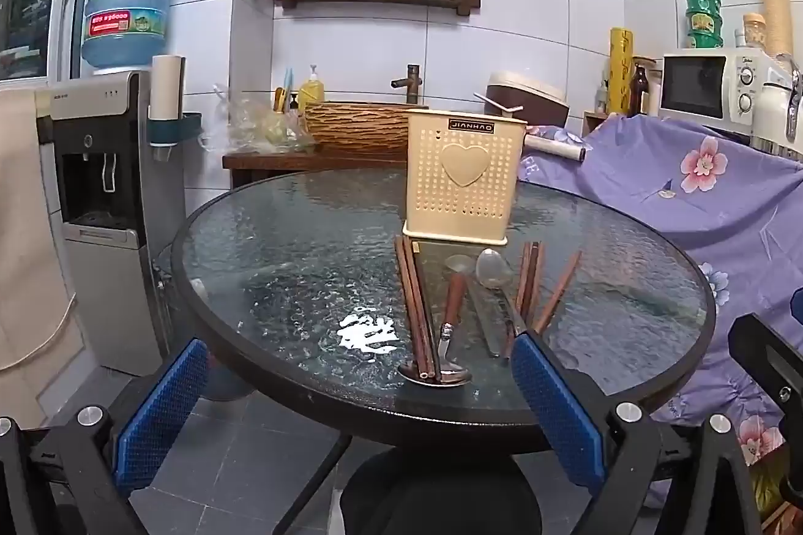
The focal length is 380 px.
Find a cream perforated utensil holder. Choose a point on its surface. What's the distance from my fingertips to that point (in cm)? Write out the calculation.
Where the fingertips would meet: pixel (361, 325), depth ≈ 13.1 cm
Cream perforated utensil holder: pixel (463, 159), depth ≈ 42.0 cm
Ahead = object depth − fingertip depth = 42.0 − 13.1 = 28.9 cm
Right of the fingertips ≈ 11.6 cm
Down from the fingertips ≈ -11.4 cm
Distance = √(ahead² + right² + down²) = √(28.9² + 11.6² + (-11.4)²) = 33.2 cm
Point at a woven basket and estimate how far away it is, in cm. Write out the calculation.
Position in the image: (344, 126)
Edge pixels: (362, 151), (365, 101)
Span in pixels = √((365 − 362)² + (151 − 101)²) = 50 px
True span ≈ 14.0 cm
Distance from the camera = focal length × true span ÷ span in pixels = 380 × 14.0 ÷ 50 = 106.4 cm
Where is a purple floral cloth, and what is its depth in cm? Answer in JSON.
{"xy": [657, 171], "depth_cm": 81.0}
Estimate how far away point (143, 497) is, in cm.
61.9
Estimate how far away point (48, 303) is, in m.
0.81
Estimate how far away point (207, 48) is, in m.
0.96
